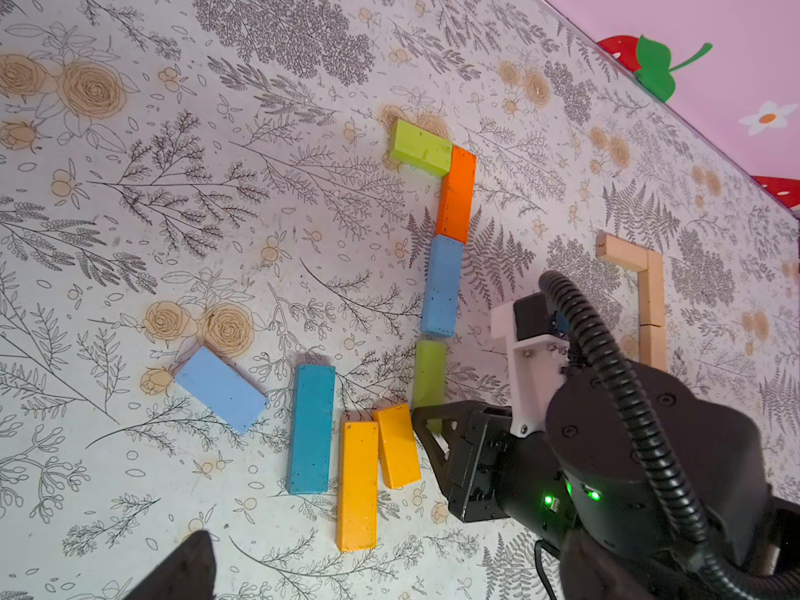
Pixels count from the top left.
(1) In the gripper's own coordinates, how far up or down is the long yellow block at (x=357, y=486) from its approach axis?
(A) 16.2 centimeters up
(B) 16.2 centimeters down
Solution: (B) 16.2 centimeters down
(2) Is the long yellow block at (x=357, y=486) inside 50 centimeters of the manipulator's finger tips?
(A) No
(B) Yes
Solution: (B) Yes
